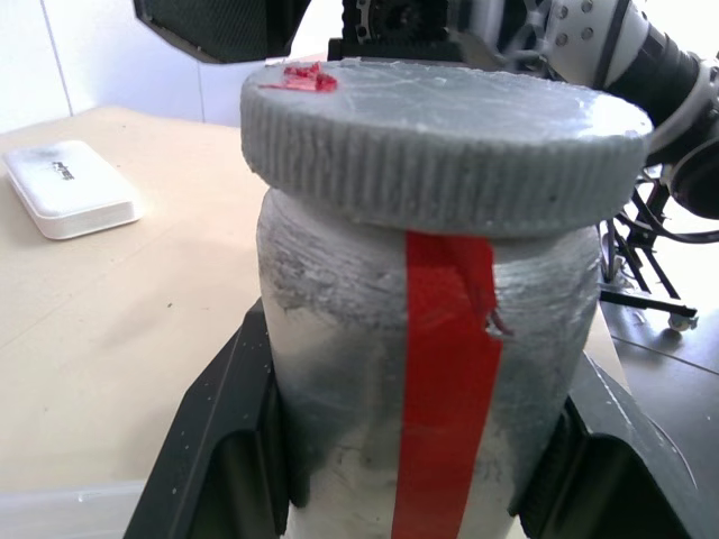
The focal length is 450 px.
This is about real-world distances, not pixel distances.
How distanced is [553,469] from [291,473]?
0.128 feet

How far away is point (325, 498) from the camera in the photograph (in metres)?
0.066

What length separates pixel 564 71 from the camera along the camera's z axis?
0.221 meters

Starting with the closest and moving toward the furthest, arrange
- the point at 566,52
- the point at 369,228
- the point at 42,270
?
1. the point at 369,228
2. the point at 566,52
3. the point at 42,270

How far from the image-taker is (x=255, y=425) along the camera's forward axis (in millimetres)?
57

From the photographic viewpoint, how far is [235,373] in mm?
65

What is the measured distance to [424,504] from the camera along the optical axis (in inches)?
2.41

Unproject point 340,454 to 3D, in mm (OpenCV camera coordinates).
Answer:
(-3, 25, 60)

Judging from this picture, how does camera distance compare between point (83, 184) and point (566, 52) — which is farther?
point (83, 184)

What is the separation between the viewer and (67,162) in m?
0.415

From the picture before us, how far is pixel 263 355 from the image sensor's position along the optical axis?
0.223 ft

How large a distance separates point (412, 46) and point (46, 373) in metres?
0.249

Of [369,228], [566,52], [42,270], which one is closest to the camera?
[369,228]

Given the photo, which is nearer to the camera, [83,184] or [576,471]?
[576,471]

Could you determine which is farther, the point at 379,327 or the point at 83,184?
the point at 83,184

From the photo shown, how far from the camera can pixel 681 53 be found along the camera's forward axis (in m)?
0.228

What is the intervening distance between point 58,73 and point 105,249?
503 mm

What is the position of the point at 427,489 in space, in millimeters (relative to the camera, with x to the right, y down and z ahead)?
(9, 30, 60)

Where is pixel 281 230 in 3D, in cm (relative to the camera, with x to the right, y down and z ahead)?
(-1.0, -0.5, 5.8)

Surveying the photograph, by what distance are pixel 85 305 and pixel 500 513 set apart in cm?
30.0

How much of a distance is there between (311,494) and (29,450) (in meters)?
0.203

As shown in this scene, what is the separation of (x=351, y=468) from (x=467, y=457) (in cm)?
1.6

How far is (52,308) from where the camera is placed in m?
0.284
